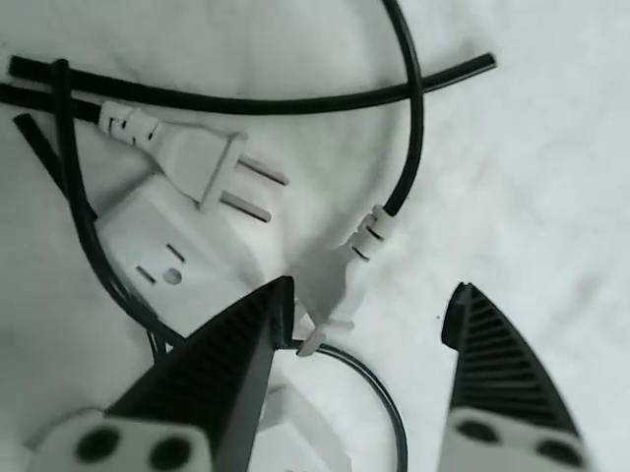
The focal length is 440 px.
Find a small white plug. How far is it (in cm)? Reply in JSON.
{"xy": [198, 157], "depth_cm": 11.9}
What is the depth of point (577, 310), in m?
0.154
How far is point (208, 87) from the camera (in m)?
0.122
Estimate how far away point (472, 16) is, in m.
0.114
